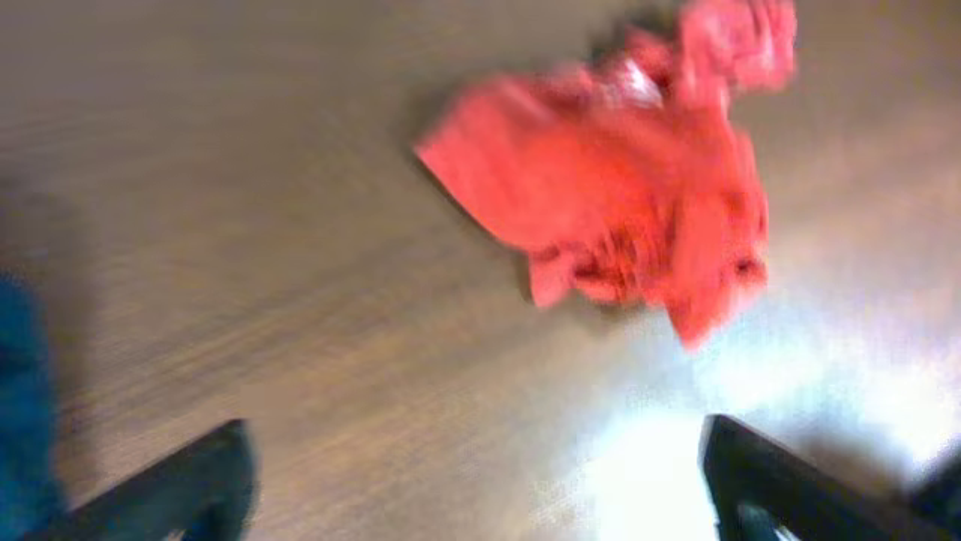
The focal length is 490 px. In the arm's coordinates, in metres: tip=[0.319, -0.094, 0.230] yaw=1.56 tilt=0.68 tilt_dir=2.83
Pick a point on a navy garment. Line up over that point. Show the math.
Navy garment: pixel (32, 498)
Spot straight below the gripper: (395, 387)
Gap right in the picture ≈ -0.182 m
Gap up in the picture ≈ -0.053 m
Picture right, in the arm's axes = (cos(yaw), sin(yaw)) = (cos(1.56), sin(1.56)) = (0.011, 1.000)
Picture up, in the arm's axes = (-sin(yaw), cos(yaw)) = (-1.000, 0.011)
Move = gap right × picture right + gap up × picture up = -0.182 × (0.011, 1.000) + (-0.053) × (-1.000, 0.011) = (0.051, -0.183) m
New position = tip + move = (0.319, -0.094) + (0.051, -0.183) = (0.370, -0.277) m
Distance to move = √(0.051² + (-0.183)²) = 0.190 m
Lined up before the move (within 0.02 m)? 0.190 ≥ 0.02, so no
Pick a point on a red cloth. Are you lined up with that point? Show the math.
Red cloth: pixel (598, 170)
Spot straight below the gripper: (395, 387)
Gap right in the picture ≈ 0.129 m
Gap up in the picture ≈ 0.148 m
Picture right, in the arm's axes = (cos(yaw), sin(yaw)) = (cos(1.56), sin(1.56)) = (0.011, 1.000)
Picture up, in the arm's axes = (-sin(yaw), cos(yaw)) = (-1.000, 0.011)
Move = gap right × picture right + gap up × picture up = 0.129 × (0.011, 1.000) + 0.148 × (-1.000, 0.011) = (-0.147, 0.131) m
New position = tip + move = (0.319, -0.094) + (-0.147, 0.131) = (0.172, 0.037) m
Distance to move = √((-0.147)² + 0.131²) = 0.197 m
Lined up (within 0.02 m)? 0.197 ≥ 0.02, so no
